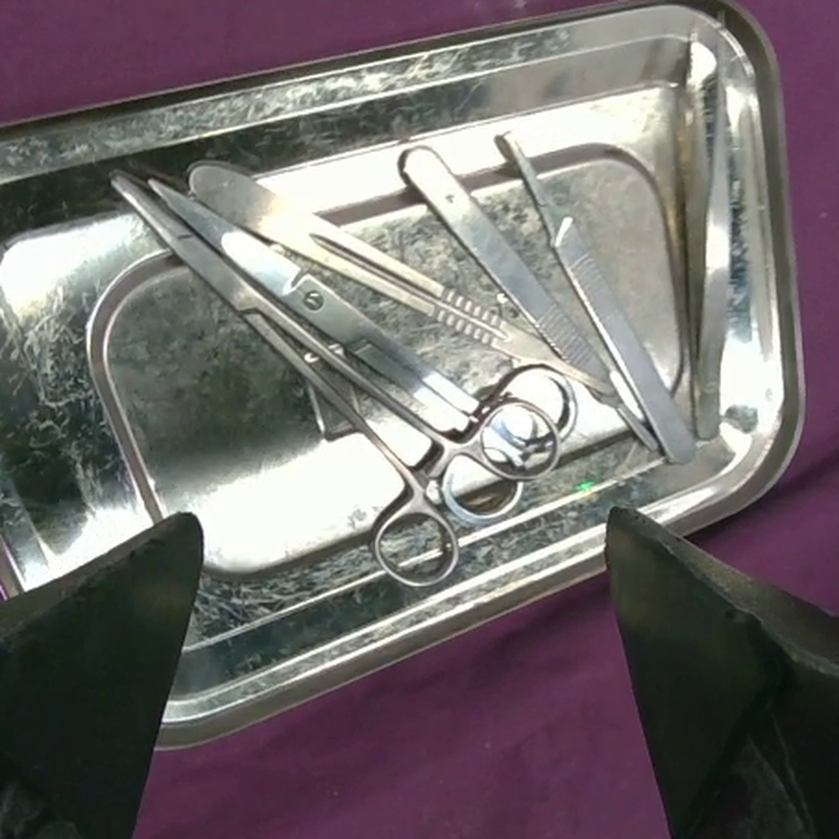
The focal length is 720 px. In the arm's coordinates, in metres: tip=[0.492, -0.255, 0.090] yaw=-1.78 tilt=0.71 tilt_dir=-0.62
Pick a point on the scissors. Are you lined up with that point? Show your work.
Scissors: at (230, 257)
Where the gripper would land, going straight down: (341, 443)
Error right in the picture ≈ -0.028 m
Error up in the picture ≈ 0.052 m
Picture right, in the arm's axes = (cos(yaw), sin(yaw)) = (cos(-1.78), sin(-1.78)) = (-0.208, -0.978)
Picture up, in the arm's axes = (-sin(yaw), cos(yaw)) = (0.978, -0.208)
Move = error right * picture right + error up * picture up = -0.028 * (-0.208, -0.978) + 0.052 * (0.978, -0.208) = (0.057, 0.017) m
Target = tip + move = (0.492, -0.255) + (0.057, 0.017) = (0.549, -0.238) m
Distance to move = sqrt(0.057^2 + 0.017^2) = 0.059 m
Lined up (within 0.02 m)? 0.059 >= 0.02, so no
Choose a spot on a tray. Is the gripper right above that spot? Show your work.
Tray: at (93, 400)
Where the gripper would land, going straight down: (341, 443)
Error right in the picture ≈ -0.064 m
Error up in the picture ≈ 0.017 m
Picture right, in the arm's axes = (cos(yaw), sin(yaw)) = (cos(-1.78), sin(-1.78)) = (-0.208, -0.978)
Picture up, in the arm's axes = (-sin(yaw), cos(yaw)) = (0.978, -0.208)
Move = error right * picture right + error up * picture up = -0.064 * (-0.208, -0.978) + 0.017 * (0.978, -0.208) = (0.030, 0.059) m
Target = tip + move = (0.492, -0.255) + (0.030, 0.059) = (0.522, -0.196) m
Distance to move = sqrt(0.030^2 + 0.059^2) = 0.066 m
Lined up (within 0.02 m)? 0.066 >= 0.02, so no
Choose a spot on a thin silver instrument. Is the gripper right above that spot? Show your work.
Thin silver instrument: at (627, 350)
Where the gripper would land, going straight down: (341, 443)
Error right in the picture ≈ 0.093 m
Error up in the picture ≈ 0.024 m
Picture right, in the arm's axes = (cos(yaw), sin(yaw)) = (cos(-1.78), sin(-1.78)) = (-0.208, -0.978)
Picture up, in the arm's axes = (-sin(yaw), cos(yaw)) = (0.978, -0.208)
Move = error right * picture right + error up * picture up = 0.093 * (-0.208, -0.978) + 0.024 * (0.978, -0.208) = (0.004, -0.096) m
Target = tip + move = (0.492, -0.255) + (0.004, -0.096) = (0.496, -0.351) m
Distance to move = sqrt(0.004^2 + (-0.096)^2) = 0.096 m
Lined up (within 0.02 m)? 0.096 >= 0.02, so no
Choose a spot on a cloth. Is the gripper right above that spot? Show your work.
Cloth: at (496, 736)
Where the gripper would land, going straight down: (341, 443)
Error right in the picture ≈ 0.050 m
Error up in the picture ≈ -0.107 m
Picture right, in the arm's axes = (cos(yaw), sin(yaw)) = (cos(-1.78), sin(-1.78)) = (-0.208, -0.978)
Picture up, in the arm's axes = (-sin(yaw), cos(yaw)) = (0.978, -0.208)
Move = error right * picture right + error up * picture up = 0.050 * (-0.208, -0.978) + (-0.107) * (0.978, -0.208) = (-0.115, -0.027) m
Target = tip + move = (0.492, -0.255) + (-0.115, -0.027) = (0.377, -0.282) m
Distance to move = sqrt((-0.115)^2 + (-0.027)^2) = 0.118 m
Lined up (within 0.02 m)? 0.118 >= 0.02, so no
